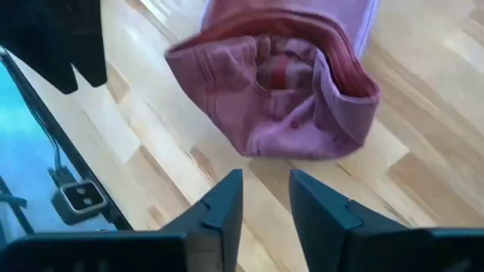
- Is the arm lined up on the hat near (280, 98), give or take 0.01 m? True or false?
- False
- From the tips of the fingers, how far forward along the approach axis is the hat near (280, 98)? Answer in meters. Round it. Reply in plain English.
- 0.16 m in the pointing direction.
